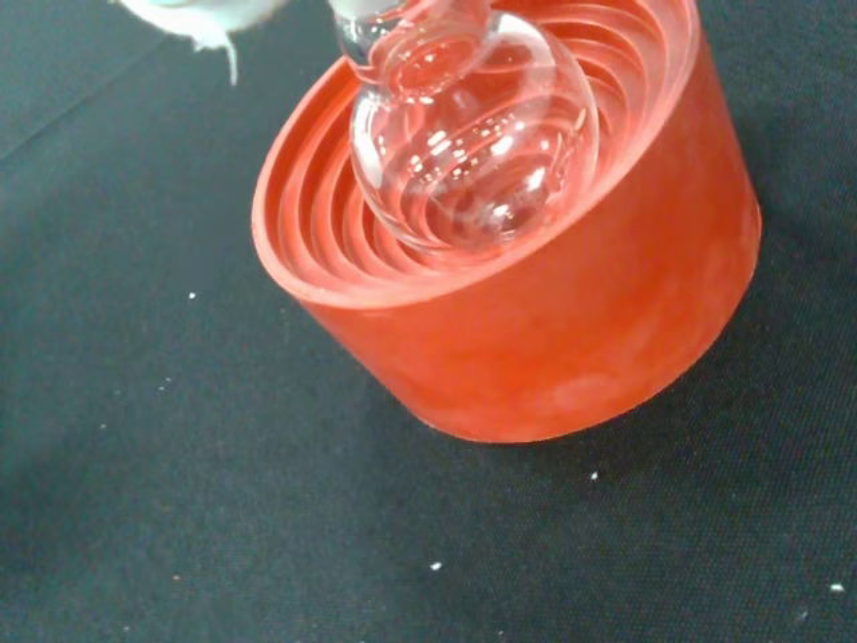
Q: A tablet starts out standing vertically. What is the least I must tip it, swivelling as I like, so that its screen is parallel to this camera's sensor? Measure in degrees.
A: 43°.
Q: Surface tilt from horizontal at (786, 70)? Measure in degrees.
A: 0°.
